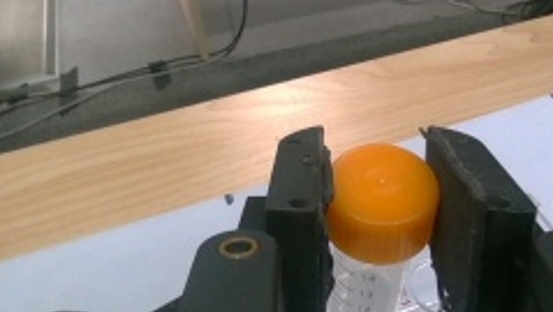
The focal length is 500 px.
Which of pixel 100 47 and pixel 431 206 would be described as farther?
pixel 100 47

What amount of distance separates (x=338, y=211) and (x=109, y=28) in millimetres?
1826

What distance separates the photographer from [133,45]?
1.669m

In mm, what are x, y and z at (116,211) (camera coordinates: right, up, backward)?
(-84, -30, -276)

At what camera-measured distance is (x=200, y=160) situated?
0.978 ft

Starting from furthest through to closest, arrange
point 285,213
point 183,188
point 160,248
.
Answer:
point 183,188 → point 160,248 → point 285,213

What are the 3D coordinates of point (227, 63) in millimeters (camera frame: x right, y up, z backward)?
(-141, 277, -1535)

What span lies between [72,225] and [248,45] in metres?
1.379

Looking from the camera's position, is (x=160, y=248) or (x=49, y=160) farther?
(x=49, y=160)

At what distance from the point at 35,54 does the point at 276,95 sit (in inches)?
61.22

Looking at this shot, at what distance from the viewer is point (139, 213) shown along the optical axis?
0.274 metres

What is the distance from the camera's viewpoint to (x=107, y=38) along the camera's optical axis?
171.2cm

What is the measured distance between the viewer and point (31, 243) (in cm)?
26.6

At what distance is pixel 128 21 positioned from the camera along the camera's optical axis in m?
1.787

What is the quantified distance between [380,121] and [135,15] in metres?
1.675

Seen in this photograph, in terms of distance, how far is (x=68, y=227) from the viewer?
0.890 ft

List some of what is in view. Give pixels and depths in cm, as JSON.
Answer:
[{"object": "tube", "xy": [369, 285], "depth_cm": 8.9}]

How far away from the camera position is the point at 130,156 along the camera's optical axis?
307 millimetres
